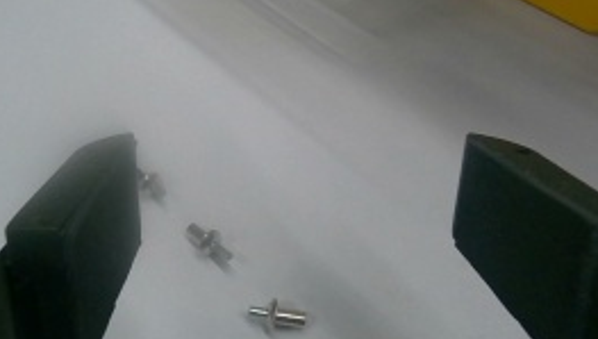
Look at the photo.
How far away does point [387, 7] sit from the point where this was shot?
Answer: 21.8 cm.
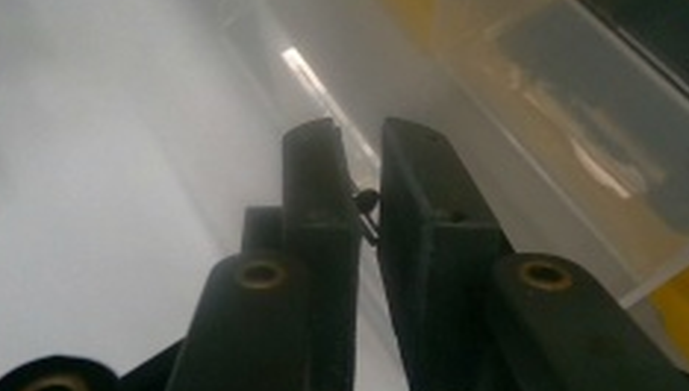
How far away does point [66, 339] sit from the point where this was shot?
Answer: 22.9 cm.
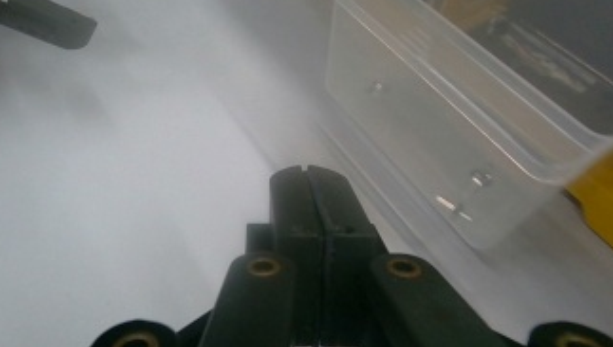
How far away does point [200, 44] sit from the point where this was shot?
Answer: 27.0 cm.
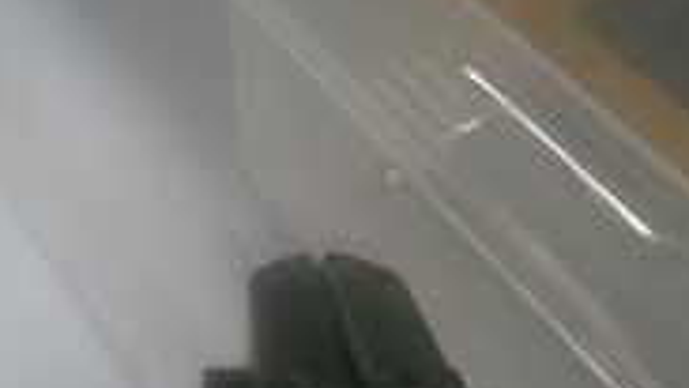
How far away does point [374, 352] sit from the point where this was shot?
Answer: 8.7 cm.
